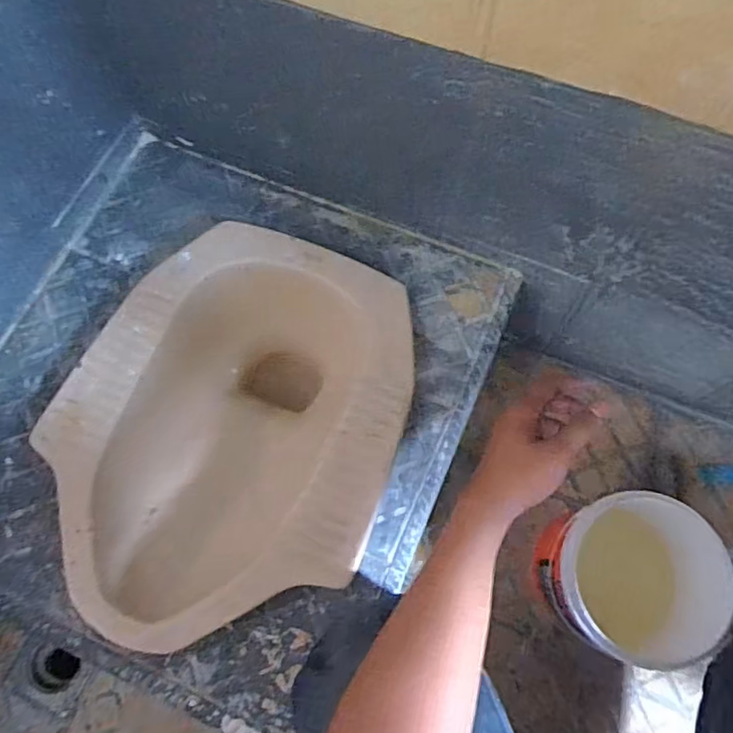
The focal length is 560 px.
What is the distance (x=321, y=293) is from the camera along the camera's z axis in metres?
0.805

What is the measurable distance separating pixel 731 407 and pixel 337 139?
2.156ft

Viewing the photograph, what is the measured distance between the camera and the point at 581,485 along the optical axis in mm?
832

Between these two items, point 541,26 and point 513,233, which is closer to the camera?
point 541,26

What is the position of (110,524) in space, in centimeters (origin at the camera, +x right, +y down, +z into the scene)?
(-27.9, 17.2, 61.4)

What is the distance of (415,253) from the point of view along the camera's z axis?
0.737 meters

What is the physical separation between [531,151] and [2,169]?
582mm

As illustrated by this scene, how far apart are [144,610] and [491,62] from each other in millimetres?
635

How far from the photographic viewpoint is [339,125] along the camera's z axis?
618 millimetres

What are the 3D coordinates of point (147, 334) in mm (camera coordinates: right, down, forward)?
(-250, -37, 644)

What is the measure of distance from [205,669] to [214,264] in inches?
17.89

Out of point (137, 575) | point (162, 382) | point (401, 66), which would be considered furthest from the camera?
point (162, 382)

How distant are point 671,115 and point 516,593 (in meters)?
0.607

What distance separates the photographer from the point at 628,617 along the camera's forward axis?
74.7 cm

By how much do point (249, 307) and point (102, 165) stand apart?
0.278 meters

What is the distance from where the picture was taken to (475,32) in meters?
0.457

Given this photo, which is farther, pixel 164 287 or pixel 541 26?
pixel 164 287

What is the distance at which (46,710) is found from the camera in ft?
2.462

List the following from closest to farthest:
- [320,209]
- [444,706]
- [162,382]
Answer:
1. [444,706]
2. [162,382]
3. [320,209]

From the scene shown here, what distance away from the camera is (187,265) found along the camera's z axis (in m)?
0.681

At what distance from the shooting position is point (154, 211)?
0.764m

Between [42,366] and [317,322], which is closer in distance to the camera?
[42,366]

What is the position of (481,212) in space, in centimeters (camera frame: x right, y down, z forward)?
(13.5, -18.1, 66.0)
